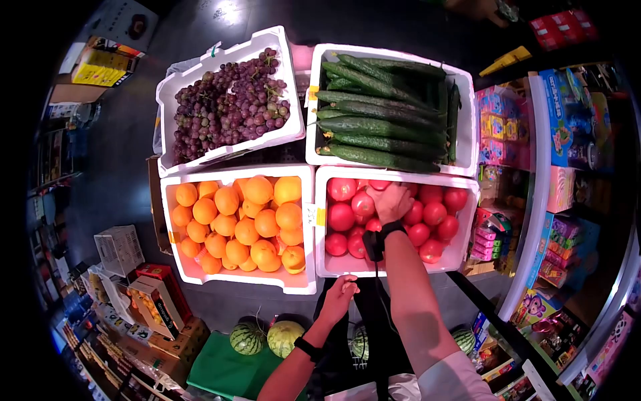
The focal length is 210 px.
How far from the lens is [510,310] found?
34.0cm

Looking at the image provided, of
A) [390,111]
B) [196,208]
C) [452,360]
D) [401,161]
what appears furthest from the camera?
[196,208]

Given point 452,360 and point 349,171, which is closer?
point 452,360

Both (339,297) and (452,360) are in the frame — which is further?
(339,297)

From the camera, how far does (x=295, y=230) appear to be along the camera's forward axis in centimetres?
53.5

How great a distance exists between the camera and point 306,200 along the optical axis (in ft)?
1.647

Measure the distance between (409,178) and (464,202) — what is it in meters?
0.205

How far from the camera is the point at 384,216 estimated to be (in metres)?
0.452

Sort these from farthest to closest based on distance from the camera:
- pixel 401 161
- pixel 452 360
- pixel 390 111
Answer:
pixel 401 161, pixel 390 111, pixel 452 360

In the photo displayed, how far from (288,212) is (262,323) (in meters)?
1.059

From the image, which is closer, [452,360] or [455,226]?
[452,360]

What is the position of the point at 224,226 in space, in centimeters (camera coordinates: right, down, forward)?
(-35.2, 5.3, 54.7)

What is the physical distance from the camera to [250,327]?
3.479ft

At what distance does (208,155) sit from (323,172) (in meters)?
0.361

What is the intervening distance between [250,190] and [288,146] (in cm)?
45.4

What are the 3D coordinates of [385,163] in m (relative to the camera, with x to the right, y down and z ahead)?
(0.100, -0.106, 0.456)

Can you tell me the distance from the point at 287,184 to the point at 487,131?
62.0 centimetres

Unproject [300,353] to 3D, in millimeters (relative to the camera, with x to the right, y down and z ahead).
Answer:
(-82, 288, 333)

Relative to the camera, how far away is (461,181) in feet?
1.630

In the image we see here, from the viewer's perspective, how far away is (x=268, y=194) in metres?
0.515

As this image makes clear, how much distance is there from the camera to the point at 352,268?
573 mm

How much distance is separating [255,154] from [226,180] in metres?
0.312

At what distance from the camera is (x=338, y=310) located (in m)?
0.408
